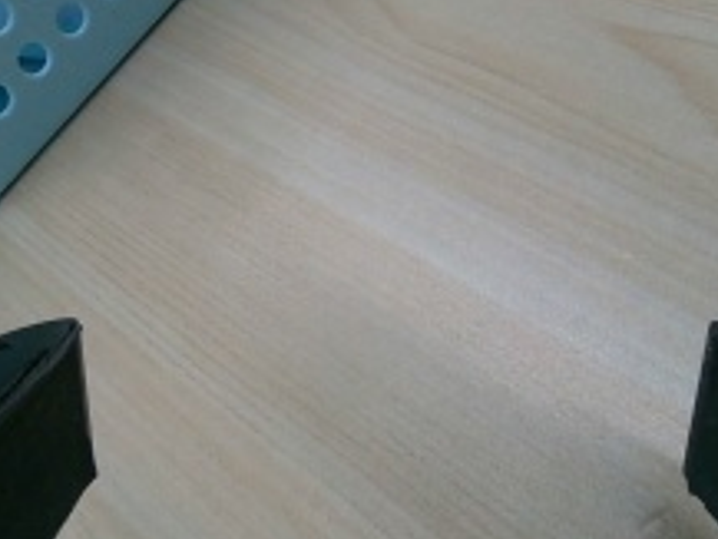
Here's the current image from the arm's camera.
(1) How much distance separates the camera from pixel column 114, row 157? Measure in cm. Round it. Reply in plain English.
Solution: 20 centimeters from the camera.
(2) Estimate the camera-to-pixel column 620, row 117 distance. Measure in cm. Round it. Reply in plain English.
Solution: That's 16 centimeters.
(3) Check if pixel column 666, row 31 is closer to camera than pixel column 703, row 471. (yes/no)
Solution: No.
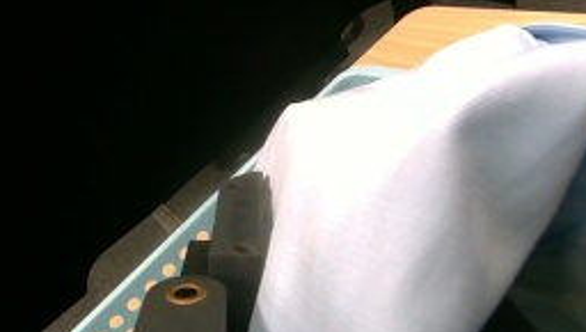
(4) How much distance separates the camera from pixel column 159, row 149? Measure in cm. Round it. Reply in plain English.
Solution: 134 centimeters from the camera.
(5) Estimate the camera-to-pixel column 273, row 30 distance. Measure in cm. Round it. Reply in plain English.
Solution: That's 147 centimeters.
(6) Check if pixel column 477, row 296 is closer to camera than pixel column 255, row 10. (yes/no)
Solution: Yes.
